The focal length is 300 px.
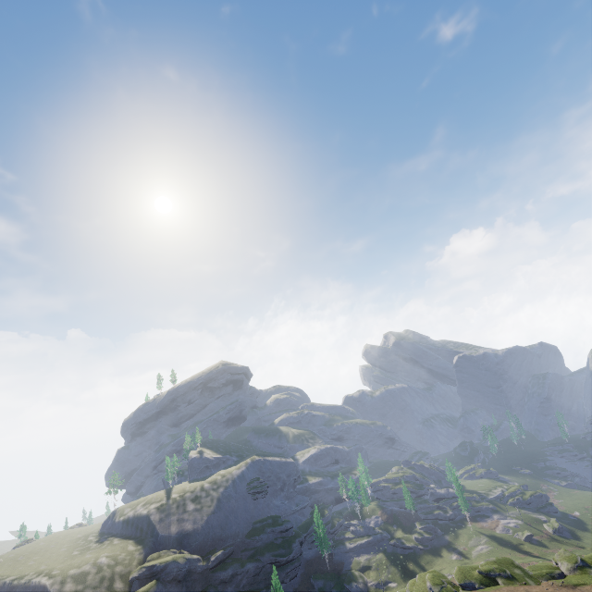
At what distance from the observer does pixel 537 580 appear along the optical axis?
4225cm

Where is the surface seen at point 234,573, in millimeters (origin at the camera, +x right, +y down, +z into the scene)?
(-15573, 70137, 74938)

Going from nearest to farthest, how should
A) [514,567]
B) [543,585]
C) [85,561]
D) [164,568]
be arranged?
[543,585], [514,567], [164,568], [85,561]

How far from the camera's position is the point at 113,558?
244 ft

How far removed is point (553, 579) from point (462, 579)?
12711 mm

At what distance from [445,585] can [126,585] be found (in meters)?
71.2

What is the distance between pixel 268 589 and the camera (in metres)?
76.6

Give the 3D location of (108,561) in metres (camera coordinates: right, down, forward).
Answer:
(-46.55, 65.86, 73.56)

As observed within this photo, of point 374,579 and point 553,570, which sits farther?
point 374,579

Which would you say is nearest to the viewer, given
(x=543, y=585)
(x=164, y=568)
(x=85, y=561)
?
(x=543, y=585)

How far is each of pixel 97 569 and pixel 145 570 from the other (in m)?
12.8

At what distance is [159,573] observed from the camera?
225 ft

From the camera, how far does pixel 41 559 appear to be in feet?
260

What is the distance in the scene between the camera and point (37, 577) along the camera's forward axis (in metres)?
69.5

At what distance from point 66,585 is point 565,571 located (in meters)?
98.4

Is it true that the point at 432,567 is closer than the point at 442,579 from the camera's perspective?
No

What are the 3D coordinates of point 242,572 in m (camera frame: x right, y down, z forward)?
(-13.62, 70.72, 75.81)

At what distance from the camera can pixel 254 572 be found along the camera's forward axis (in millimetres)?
77375

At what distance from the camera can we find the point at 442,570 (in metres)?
75.4

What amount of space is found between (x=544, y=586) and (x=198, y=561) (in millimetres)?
72503

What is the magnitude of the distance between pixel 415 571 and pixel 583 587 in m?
51.2

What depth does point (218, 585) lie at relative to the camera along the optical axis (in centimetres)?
7325

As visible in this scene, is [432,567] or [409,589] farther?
[432,567]
